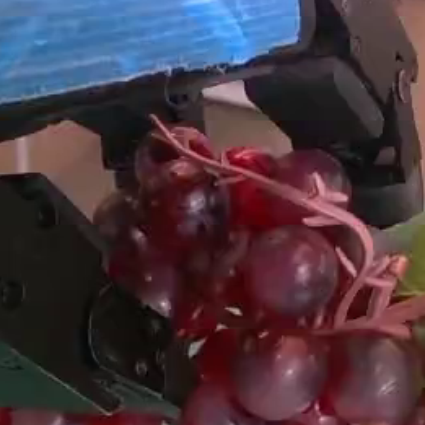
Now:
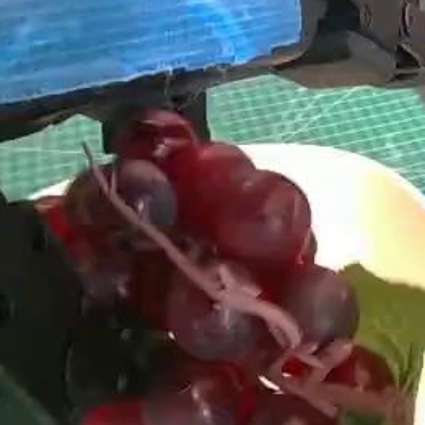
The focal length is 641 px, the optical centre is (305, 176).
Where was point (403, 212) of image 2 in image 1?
out of view
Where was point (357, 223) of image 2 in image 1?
out of view
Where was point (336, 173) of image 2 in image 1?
out of view
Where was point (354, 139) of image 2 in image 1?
out of view
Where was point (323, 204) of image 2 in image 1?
out of view
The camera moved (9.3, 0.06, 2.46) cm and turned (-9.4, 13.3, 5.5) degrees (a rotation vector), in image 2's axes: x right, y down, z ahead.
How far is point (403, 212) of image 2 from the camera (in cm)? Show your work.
In image 1: out of view, so can't triangulate
Depth by eye ~ 32.0 cm
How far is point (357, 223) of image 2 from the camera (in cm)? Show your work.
In image 1: out of view, so can't triangulate
Depth by eye ~ 34.1 cm
